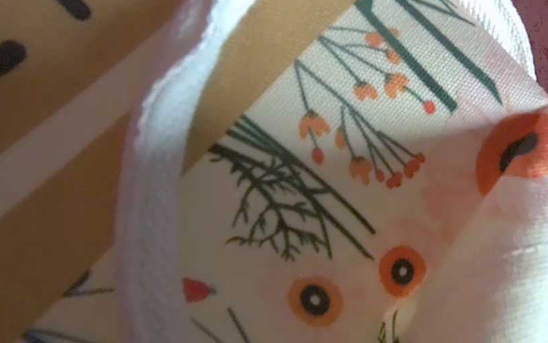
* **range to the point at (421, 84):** 11.6 cm.
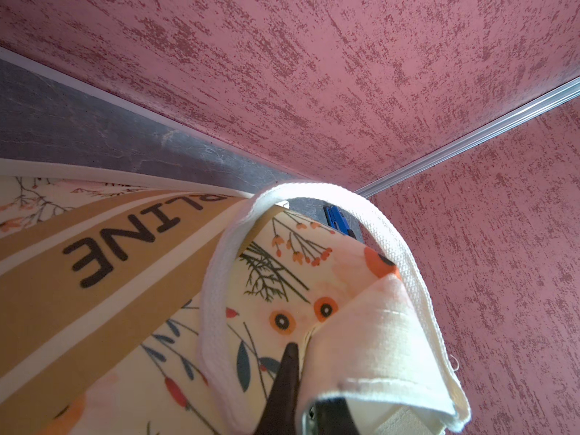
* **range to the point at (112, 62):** 33.4 cm.
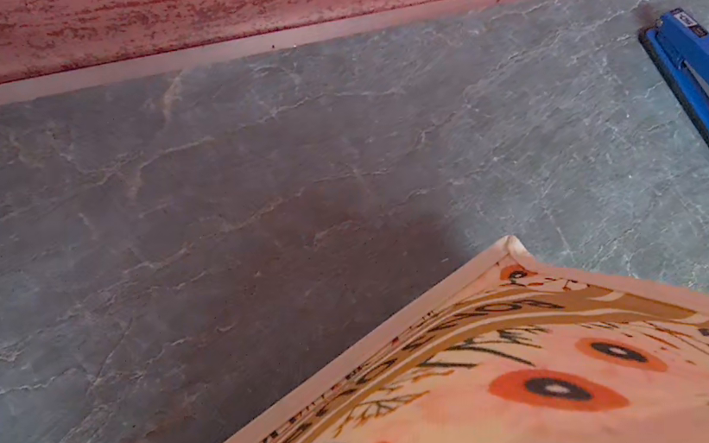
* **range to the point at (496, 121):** 51.8 cm.
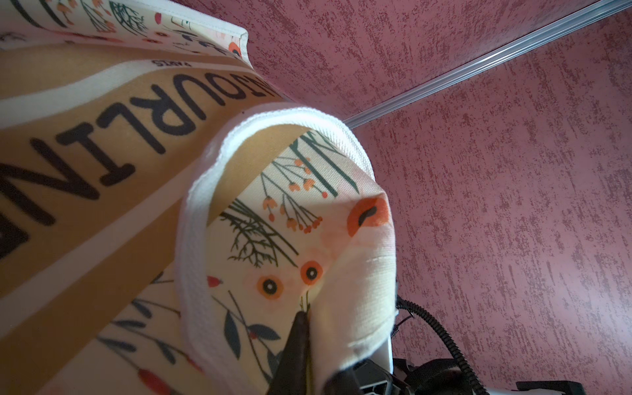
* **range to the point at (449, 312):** 77.2 cm.
